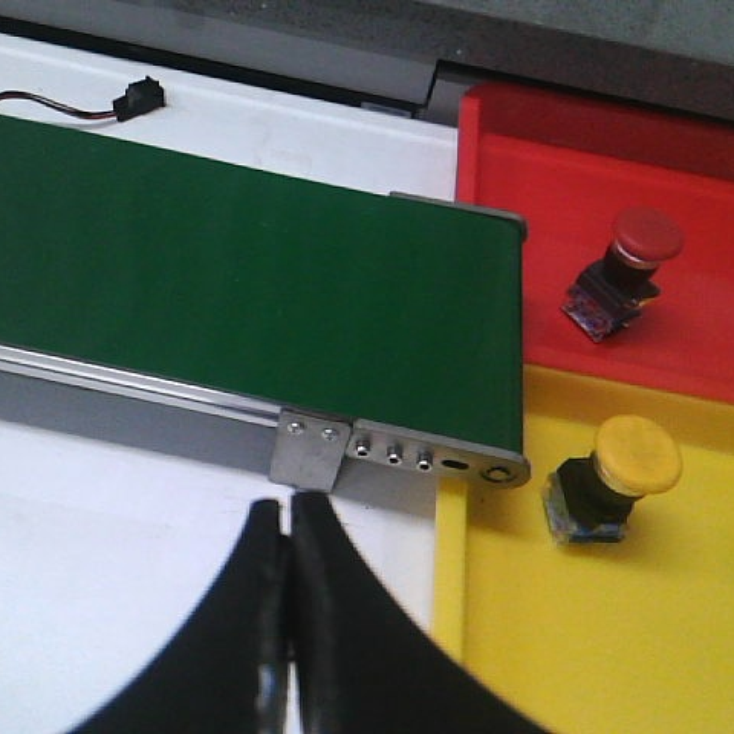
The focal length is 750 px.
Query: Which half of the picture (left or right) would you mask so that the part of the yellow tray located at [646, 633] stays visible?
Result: left
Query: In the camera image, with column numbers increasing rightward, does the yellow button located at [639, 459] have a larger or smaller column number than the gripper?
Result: larger
